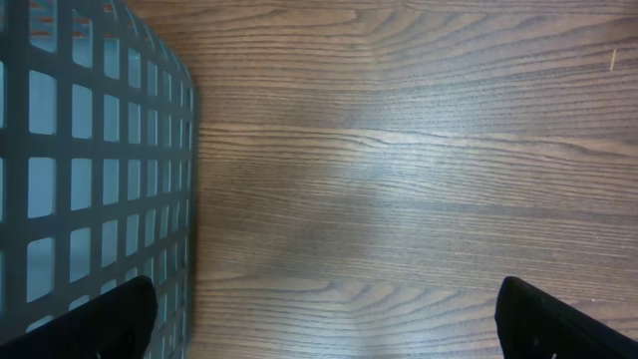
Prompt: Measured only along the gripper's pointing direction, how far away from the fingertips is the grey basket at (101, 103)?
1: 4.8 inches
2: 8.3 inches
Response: 1: 4.8 inches

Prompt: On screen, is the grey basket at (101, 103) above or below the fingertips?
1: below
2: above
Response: 2: above

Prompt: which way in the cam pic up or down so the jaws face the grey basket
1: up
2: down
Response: 1: up

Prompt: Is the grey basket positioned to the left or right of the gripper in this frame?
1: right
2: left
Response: 2: left

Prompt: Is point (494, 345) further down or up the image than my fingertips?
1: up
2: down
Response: 2: down

